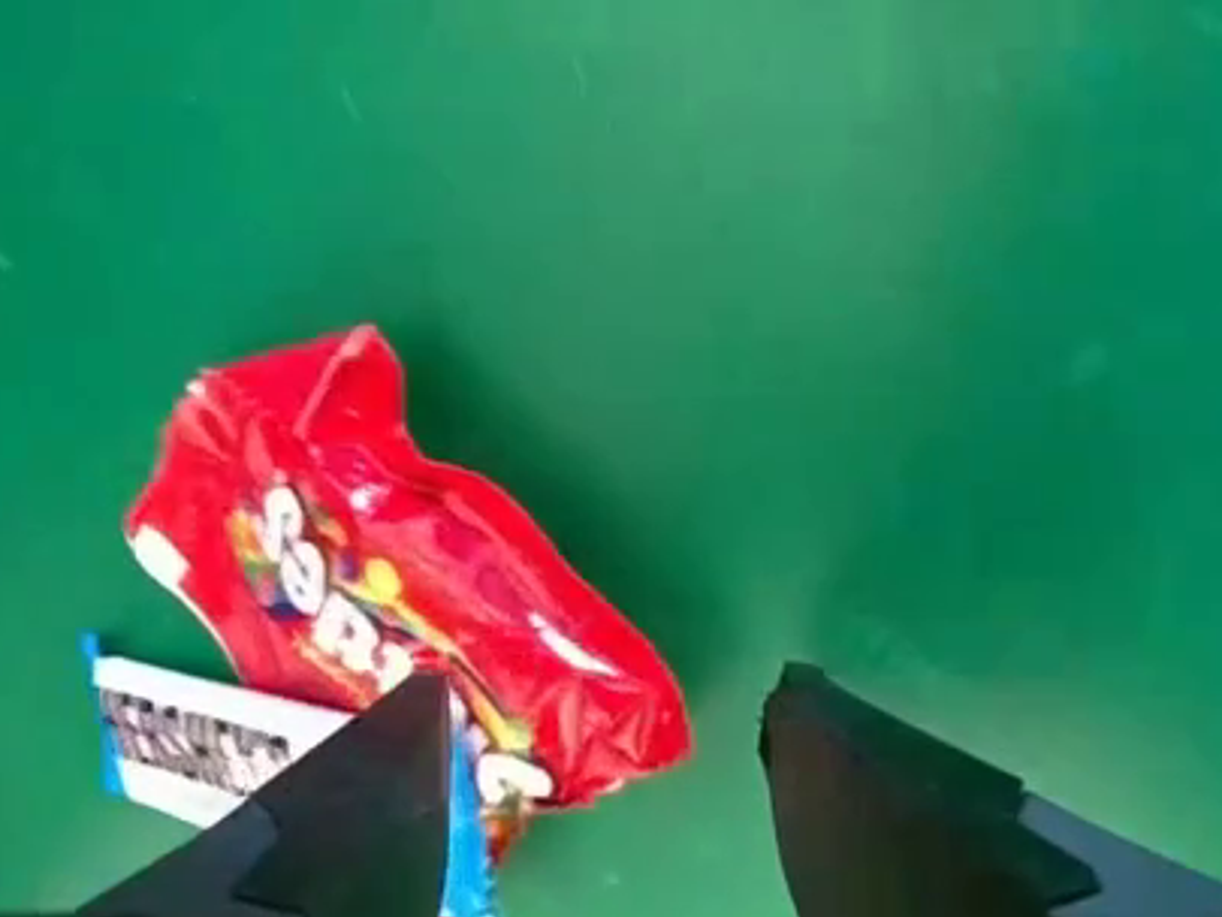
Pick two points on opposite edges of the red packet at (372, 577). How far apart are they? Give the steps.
Actual size ≈ 7.3 cm
Edges: (196, 376), (574, 807)
Apparent size = √((574 - 196)² + (807 - 376)²) = 573 px
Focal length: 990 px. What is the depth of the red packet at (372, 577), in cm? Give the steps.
Distance = focal length × actual size / apparent size = 990 × 7.3 / 573 = 12.6 cm
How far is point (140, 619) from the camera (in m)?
0.176
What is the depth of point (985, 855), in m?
0.065
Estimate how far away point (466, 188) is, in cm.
12.1
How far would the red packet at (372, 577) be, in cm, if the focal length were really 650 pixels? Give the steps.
Distance = focal length × actual size / apparent size = 650 × 7.3 / 573 = 8.3 cm
